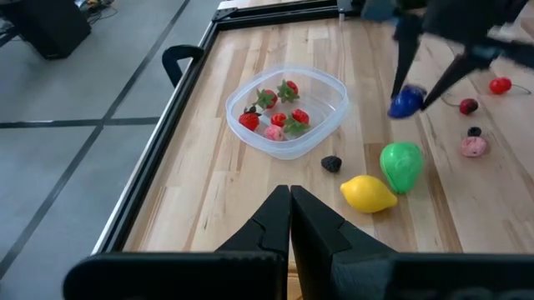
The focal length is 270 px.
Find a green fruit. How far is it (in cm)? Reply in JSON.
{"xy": [401, 157], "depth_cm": 31.8}
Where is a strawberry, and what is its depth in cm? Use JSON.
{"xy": [279, 117], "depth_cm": 45.4}
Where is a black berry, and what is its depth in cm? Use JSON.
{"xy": [330, 162], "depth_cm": 37.5}
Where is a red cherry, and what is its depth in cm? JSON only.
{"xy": [468, 104], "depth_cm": 39.7}
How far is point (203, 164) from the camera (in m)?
0.435
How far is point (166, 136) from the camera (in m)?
0.484
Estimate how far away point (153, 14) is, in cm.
350.7
